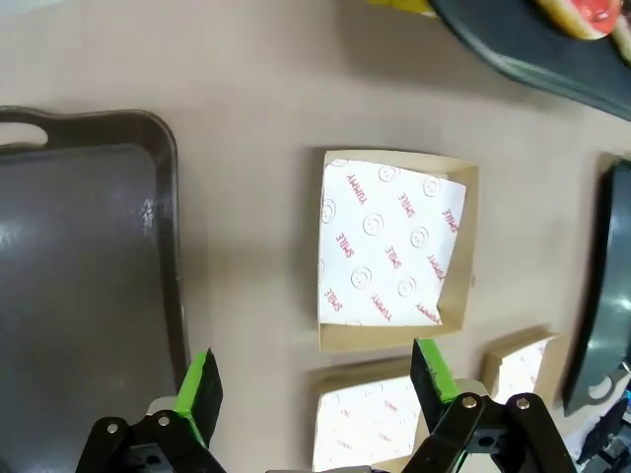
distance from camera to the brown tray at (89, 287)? Approximately 227 millimetres
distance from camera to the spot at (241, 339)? Approximately 268 millimetres
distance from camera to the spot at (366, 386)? Approximately 296 millimetres
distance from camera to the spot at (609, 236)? Approximately 343 millimetres
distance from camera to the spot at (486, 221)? Approximately 310 millimetres
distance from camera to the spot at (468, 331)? Approximately 329 millimetres
